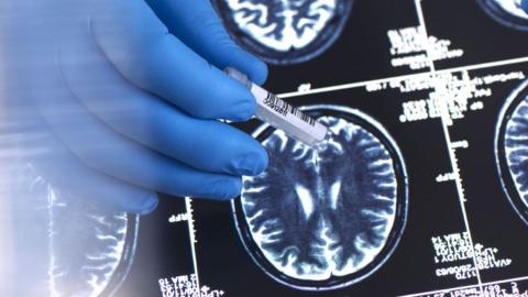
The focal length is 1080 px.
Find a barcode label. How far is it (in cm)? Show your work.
Pixel: (286, 109)
Opposite edges: (265, 98), (315, 123)
Apparent span = sqrt((315 - 265)^2 + (123 - 98)^2) = 56 px
True span ≈ 2.1 cm
Depth = focal length * true span / apparent span = 1080 * 2.1 / 56 = 40.5 cm
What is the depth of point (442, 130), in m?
0.444
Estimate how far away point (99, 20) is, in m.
0.387
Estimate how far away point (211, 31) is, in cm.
41.4
